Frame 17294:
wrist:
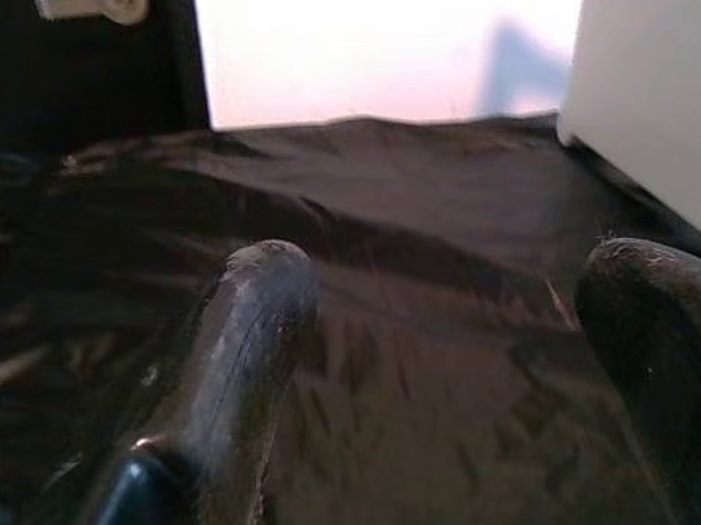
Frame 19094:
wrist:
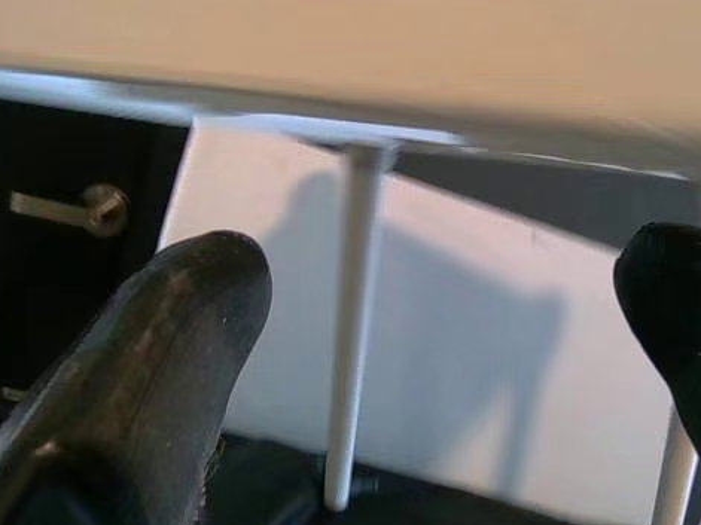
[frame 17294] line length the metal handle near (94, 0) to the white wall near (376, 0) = 13.3in.
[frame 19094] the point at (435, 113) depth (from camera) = 2.8in.
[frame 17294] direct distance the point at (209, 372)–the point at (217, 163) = 20.8in.
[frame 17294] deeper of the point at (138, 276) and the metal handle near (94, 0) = The metal handle near (94, 0).
